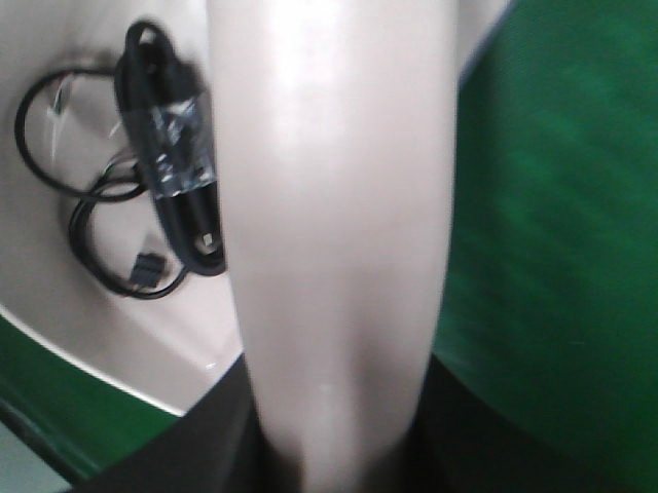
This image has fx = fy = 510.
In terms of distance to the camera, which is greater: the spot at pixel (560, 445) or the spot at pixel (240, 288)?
spot at pixel (560, 445)
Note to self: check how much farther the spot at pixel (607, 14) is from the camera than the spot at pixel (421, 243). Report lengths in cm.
14.2
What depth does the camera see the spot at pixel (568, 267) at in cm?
24.0
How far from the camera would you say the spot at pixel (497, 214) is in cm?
24.0
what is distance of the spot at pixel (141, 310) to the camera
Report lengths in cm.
25.3
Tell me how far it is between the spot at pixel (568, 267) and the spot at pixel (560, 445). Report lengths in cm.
9.0
